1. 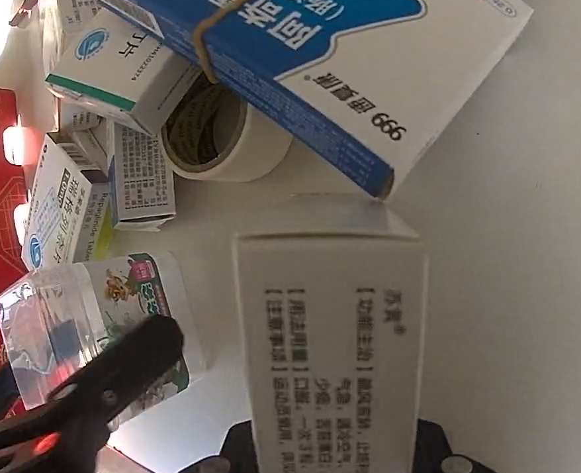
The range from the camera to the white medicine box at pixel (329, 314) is 56 millimeters.
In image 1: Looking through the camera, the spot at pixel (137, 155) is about 152 millimeters away.
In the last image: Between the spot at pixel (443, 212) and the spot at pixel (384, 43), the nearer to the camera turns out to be the spot at pixel (384, 43).
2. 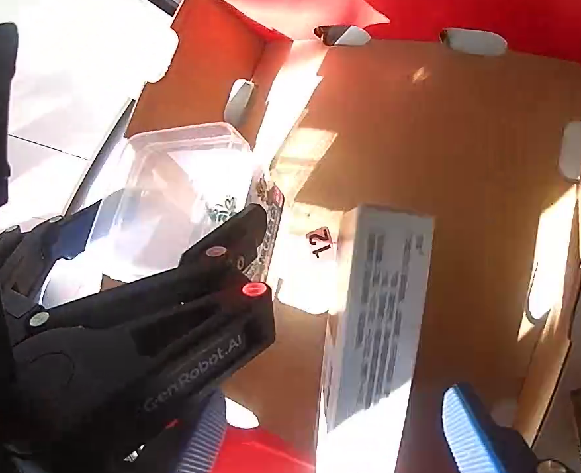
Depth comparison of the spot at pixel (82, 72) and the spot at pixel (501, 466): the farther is the spot at pixel (82, 72).
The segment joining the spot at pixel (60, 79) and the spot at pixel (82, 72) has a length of 70 millimeters.
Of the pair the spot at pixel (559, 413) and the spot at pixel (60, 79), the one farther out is the spot at pixel (60, 79).
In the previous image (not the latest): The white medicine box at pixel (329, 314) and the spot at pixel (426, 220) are 96 millimeters apart.
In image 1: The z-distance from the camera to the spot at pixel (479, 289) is 130 millimeters.
